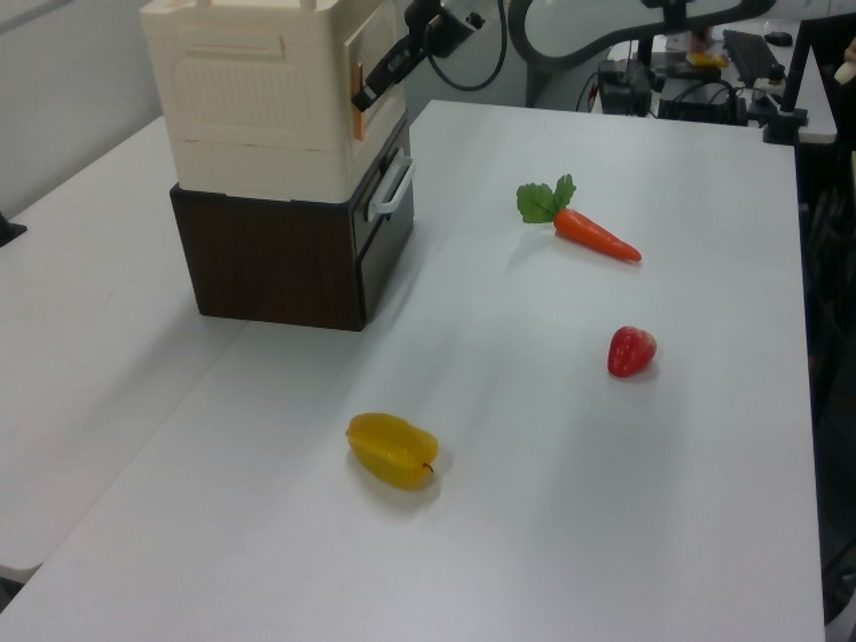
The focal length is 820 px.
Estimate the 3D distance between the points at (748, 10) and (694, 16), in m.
0.050
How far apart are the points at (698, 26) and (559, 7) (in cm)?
13.9
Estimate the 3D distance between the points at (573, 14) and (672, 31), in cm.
10.1
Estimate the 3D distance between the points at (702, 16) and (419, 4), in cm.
32.5
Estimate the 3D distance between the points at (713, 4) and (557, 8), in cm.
15.0
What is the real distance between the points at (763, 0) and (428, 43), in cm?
36.5
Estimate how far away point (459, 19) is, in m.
0.941
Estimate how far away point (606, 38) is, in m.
0.822
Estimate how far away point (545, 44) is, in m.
0.827
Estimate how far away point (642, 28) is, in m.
0.812
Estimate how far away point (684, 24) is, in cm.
80.6
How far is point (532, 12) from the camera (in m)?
0.816
